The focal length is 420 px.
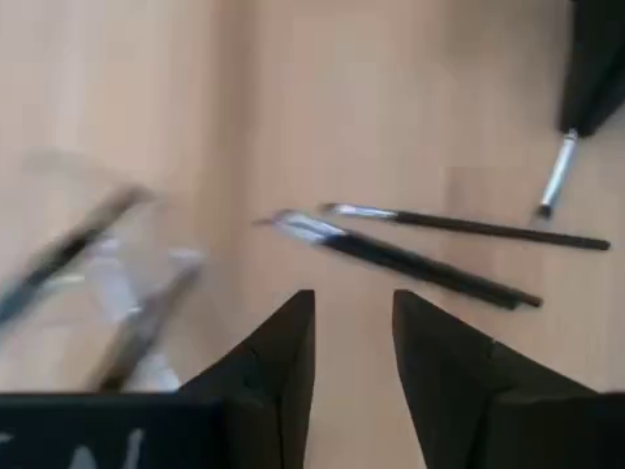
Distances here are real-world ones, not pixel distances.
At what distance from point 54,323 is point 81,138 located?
0.120 metres

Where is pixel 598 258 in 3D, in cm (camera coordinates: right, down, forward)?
(14.2, 1.2, 20.6)

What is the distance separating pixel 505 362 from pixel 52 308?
0.282m

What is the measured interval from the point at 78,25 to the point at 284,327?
29.9 centimetres

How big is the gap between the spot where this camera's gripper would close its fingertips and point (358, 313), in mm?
121

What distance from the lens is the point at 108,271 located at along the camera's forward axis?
0.856ft

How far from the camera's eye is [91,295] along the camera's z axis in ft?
0.859

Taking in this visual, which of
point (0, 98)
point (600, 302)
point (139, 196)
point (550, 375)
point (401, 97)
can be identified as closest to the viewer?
point (550, 375)

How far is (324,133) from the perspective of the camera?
24.2 centimetres

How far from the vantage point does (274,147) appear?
247 mm

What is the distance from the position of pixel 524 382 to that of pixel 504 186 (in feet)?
0.590

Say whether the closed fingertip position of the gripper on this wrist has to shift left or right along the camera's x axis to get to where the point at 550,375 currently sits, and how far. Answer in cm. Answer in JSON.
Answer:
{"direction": "right", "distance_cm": 2.4}

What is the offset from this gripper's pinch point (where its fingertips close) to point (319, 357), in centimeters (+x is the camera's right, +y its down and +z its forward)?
(-0.7, 4.7, 12.0)

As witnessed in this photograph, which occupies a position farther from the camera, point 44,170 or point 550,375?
point 44,170

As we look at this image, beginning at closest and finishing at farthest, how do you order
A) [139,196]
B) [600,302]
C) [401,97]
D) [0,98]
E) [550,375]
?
[550,375] < [600,302] < [401,97] < [139,196] < [0,98]

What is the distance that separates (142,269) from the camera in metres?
0.256

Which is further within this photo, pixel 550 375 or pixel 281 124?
pixel 281 124

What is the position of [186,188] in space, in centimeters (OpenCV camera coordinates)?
(-7.6, -2.8, 25.6)

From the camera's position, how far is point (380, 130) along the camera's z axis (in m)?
0.235

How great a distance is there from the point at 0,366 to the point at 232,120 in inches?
8.58

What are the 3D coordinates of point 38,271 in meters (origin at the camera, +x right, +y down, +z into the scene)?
(-0.177, 0.024, 0.272)

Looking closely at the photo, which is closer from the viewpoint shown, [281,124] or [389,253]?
[389,253]

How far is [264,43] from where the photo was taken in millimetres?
255

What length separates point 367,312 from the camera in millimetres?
227

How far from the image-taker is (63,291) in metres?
0.267

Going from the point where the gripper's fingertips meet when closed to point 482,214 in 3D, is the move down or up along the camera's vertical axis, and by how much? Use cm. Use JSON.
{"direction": "up", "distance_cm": 3.1}

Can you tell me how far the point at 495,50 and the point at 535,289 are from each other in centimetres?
12.9
